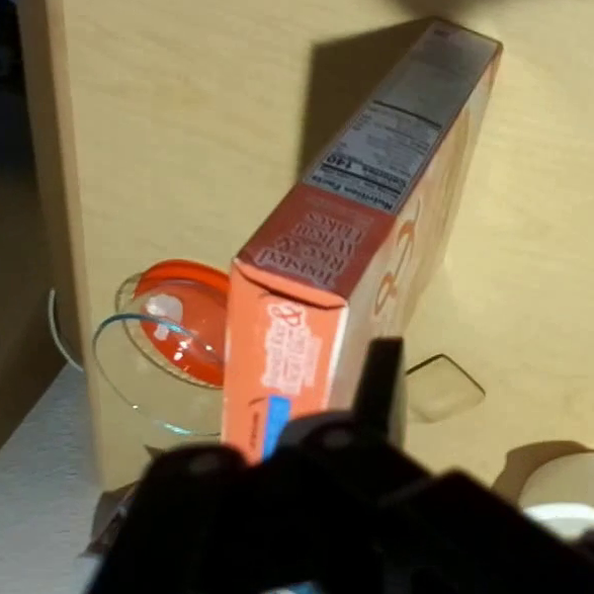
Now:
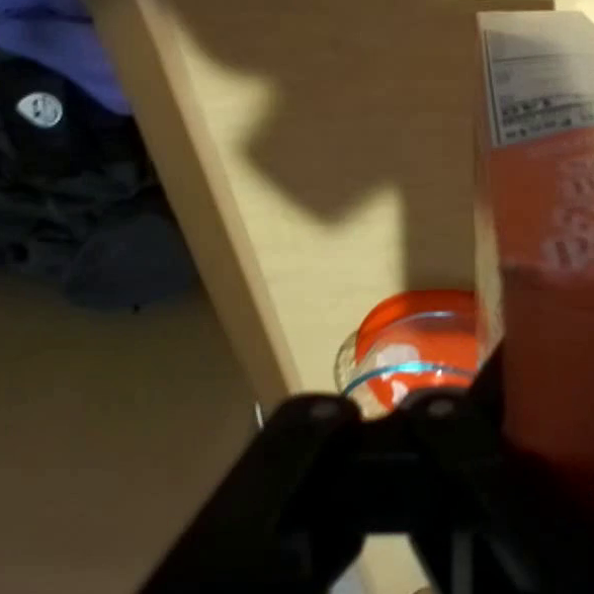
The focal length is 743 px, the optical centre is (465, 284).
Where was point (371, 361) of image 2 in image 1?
[146, 300]
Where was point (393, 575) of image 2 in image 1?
[120, 462]
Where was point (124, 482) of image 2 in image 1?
out of view
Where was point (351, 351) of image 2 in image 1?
[134, 285]
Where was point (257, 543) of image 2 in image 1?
on the gripper
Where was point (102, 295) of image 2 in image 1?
out of view
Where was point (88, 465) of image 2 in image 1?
out of view
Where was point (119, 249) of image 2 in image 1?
out of view
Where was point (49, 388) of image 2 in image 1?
out of view
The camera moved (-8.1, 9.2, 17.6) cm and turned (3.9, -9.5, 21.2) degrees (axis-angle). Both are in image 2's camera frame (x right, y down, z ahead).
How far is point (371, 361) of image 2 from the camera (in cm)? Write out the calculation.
Same point in image 1: (146, 300)
Lens distortion: small
With the camera's turn undone = (146, 300) rotated by (-3.9, 9.5, -21.2) degrees = (313, 435)
Shift in y = 435 − 361 = 74 px
Pixels from centre = 435 − 284 = 151 px
Depth = (focal length × move down − pixels from centre × move ahead) / shift = (743 × 9.2 − 151 × 17.6) / 74 = (6835.6 − 2657.6) / 74 = 4178 / 74 = 56.5 cm
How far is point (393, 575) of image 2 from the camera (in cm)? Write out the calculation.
Same point in image 1: (120, 462)
Lens distortion: small
With the camera's turn undone = (120, 462) rotated by (-3.9, 9.5, -21.2) degrees = (344, 593)
Shift in x = 344 − 393 = -49 px
Pixels from centre = 344 − 465 = -121 px
Depth = (focal length × move right − pixels from centre × move ahead) / shift = (743 × (-8.1) − (-121) × 17.6) / (-49) = (-6018.3 − (-2129.6)) / (-49) = -3888.7 / (-49) = 79.4 cm
